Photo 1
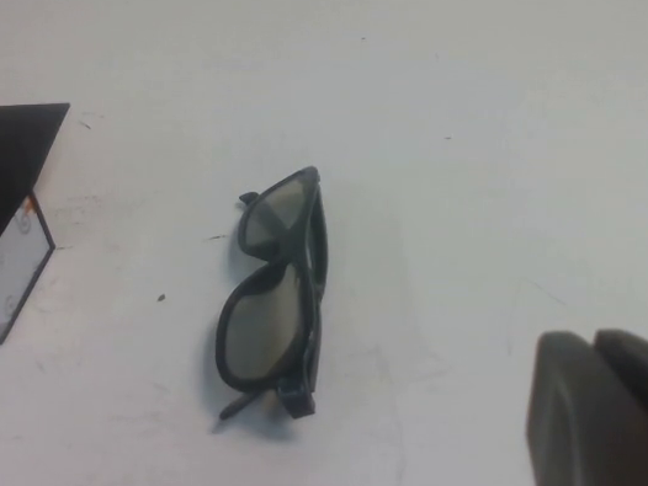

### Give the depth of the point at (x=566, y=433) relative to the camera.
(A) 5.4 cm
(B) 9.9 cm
B

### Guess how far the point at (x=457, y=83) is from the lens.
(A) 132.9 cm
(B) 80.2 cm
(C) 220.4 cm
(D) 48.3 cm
D

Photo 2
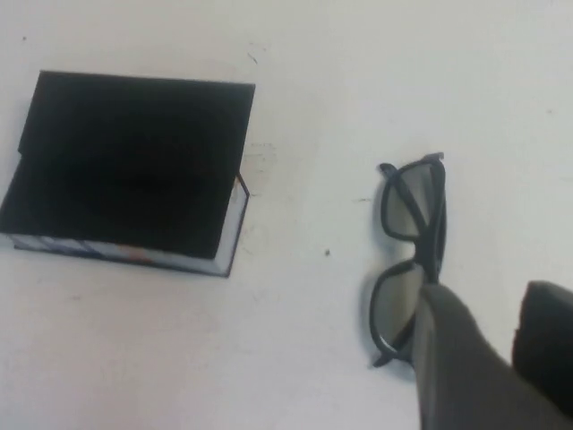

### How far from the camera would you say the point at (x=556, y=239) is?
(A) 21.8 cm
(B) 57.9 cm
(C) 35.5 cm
C

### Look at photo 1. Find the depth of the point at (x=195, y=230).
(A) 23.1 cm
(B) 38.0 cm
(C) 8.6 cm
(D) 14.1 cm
B

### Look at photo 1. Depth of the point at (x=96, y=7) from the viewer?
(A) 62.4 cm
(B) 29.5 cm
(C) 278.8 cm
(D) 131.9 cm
A

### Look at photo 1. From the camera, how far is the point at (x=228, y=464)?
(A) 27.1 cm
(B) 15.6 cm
A

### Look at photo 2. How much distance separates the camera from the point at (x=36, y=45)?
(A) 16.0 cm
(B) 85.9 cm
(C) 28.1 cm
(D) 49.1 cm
D

